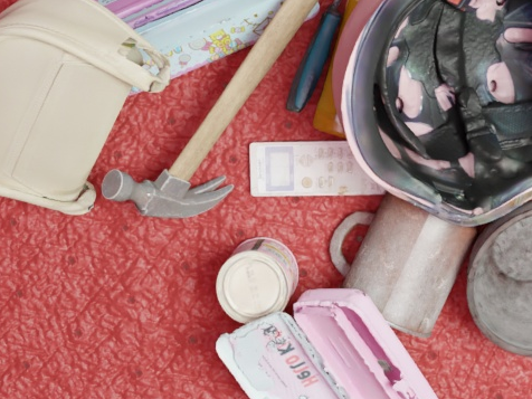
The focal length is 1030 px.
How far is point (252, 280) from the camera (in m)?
0.897
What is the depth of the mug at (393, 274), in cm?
91.5
